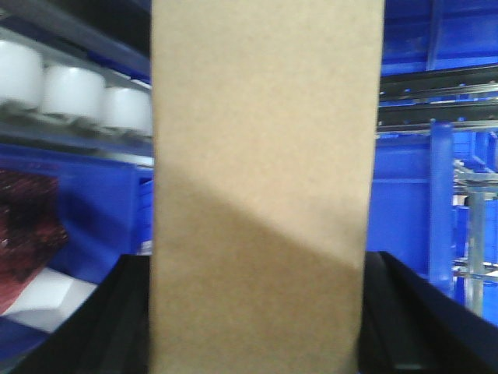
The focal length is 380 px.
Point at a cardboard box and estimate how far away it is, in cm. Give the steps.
Location: (264, 195)
Opposite edges: (155, 186), (369, 187)
Apparent span = √((369 - 155)² + (187 - 186)²) = 214 px
True span ≈ 4.6 cm
Depth = focal length × true span / apparent span = 380 × 4.6 / 214 = 8.2 cm
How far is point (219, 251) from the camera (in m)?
0.08
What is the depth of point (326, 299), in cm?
8.5
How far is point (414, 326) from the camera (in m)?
0.08
